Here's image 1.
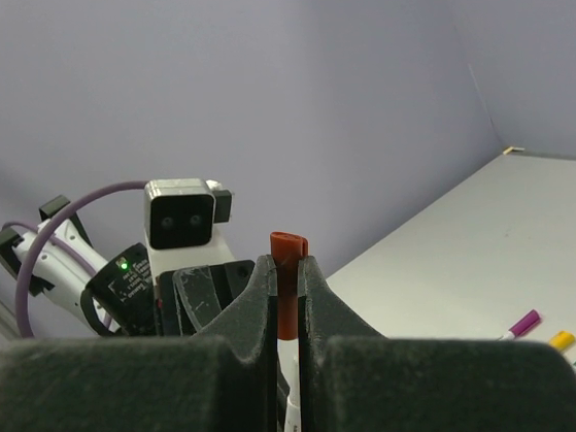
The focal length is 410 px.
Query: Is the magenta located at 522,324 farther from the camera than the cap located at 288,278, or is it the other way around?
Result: the magenta
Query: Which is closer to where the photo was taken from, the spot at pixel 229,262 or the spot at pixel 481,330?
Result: the spot at pixel 229,262
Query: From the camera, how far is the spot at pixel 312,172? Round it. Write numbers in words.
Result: eighty-one centimetres
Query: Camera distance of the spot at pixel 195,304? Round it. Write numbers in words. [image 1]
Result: twenty-three centimetres
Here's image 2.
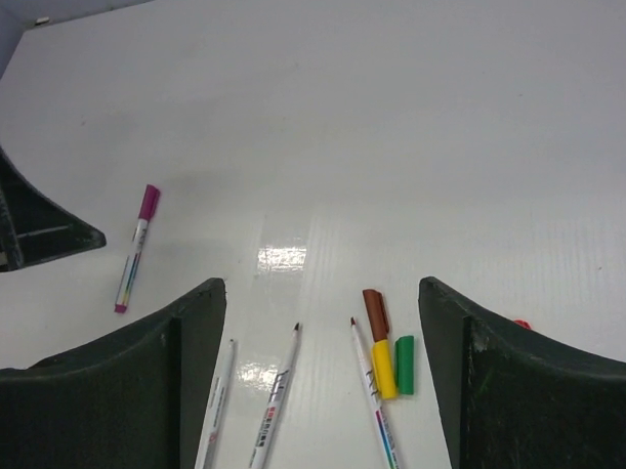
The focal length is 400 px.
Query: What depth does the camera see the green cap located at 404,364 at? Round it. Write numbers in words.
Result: twenty-nine centimetres
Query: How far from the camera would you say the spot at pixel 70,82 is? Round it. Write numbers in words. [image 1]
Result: sixty-seven centimetres
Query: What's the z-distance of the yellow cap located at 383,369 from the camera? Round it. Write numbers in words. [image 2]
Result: twenty-nine centimetres
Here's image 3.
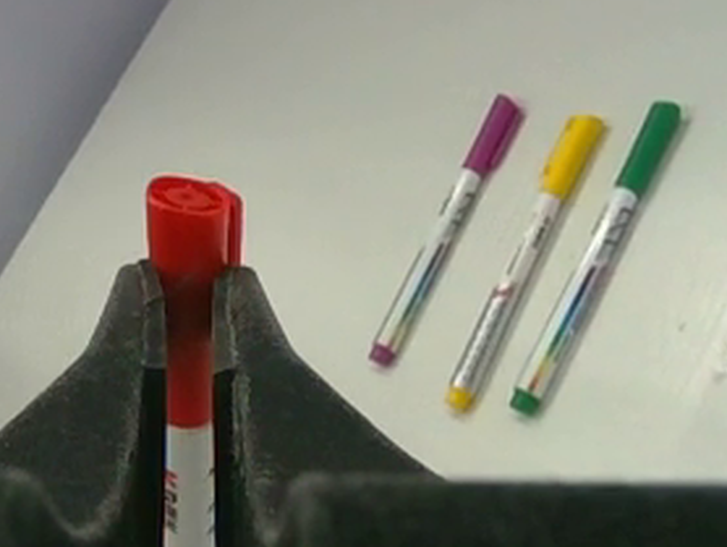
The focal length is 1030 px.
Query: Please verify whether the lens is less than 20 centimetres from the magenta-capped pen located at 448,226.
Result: no
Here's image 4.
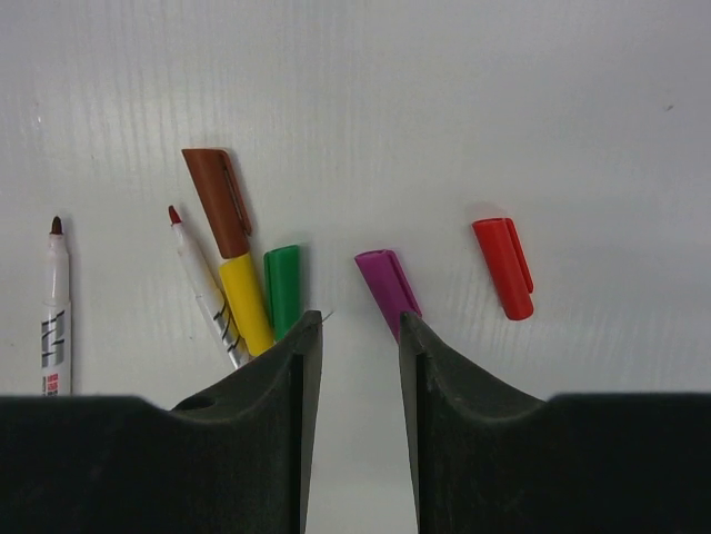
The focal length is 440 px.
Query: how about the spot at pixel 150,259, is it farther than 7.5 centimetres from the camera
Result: yes
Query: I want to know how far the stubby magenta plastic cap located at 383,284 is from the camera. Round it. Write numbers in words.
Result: sixteen centimetres
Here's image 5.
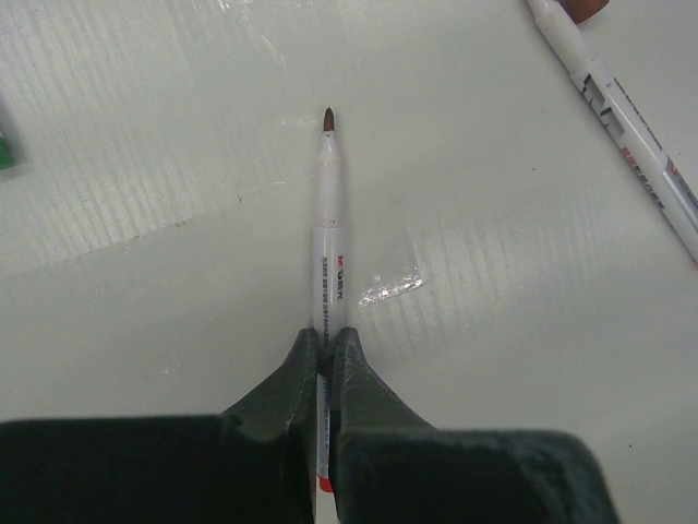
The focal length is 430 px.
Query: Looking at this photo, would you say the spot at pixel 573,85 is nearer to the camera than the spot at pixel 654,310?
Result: yes
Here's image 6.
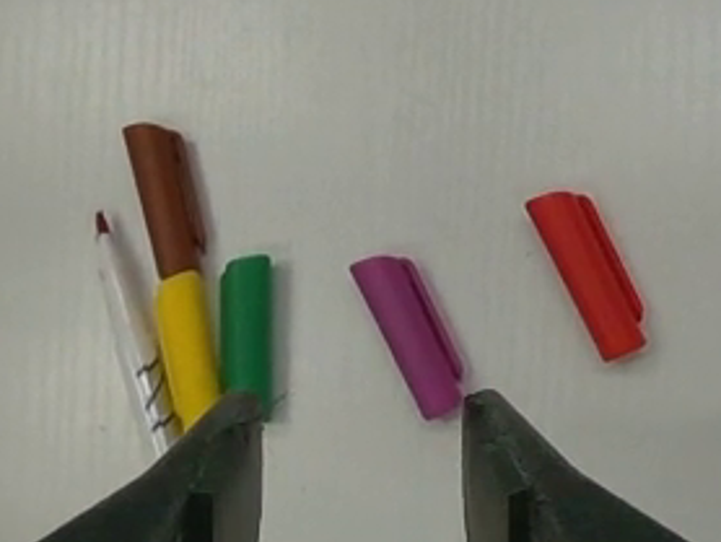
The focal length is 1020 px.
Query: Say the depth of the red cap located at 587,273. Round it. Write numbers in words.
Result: twenty-three centimetres
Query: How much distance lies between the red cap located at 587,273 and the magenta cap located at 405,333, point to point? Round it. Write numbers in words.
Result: four centimetres
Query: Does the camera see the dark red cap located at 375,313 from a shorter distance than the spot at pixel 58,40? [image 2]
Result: yes
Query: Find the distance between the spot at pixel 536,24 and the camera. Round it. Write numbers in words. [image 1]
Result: sixty-seven centimetres
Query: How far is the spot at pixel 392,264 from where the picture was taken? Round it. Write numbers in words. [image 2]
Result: thirty-three centimetres
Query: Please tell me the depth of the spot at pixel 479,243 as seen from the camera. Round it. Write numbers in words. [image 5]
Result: fifteen centimetres
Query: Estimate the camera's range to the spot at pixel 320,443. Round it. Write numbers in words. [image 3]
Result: nine centimetres
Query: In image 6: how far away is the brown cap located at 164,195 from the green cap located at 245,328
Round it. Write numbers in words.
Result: four centimetres
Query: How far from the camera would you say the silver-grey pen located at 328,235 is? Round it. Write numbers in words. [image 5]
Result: fourteen centimetres
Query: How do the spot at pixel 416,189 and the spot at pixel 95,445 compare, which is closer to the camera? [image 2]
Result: the spot at pixel 95,445
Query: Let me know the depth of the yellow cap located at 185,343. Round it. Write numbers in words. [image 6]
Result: twenty-six centimetres
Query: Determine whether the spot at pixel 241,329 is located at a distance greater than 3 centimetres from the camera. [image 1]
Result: yes
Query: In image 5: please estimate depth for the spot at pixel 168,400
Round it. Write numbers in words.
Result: fifteen centimetres
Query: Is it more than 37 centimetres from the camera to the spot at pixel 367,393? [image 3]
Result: yes
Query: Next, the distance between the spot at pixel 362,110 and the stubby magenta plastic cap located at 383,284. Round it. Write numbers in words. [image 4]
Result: six centimetres
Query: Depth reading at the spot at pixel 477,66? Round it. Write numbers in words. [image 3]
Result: fifty-four centimetres
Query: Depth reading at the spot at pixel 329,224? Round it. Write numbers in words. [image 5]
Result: fourteen centimetres
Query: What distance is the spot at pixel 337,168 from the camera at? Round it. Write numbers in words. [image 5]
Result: fourteen centimetres
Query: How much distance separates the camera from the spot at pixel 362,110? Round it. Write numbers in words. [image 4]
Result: fifteen centimetres
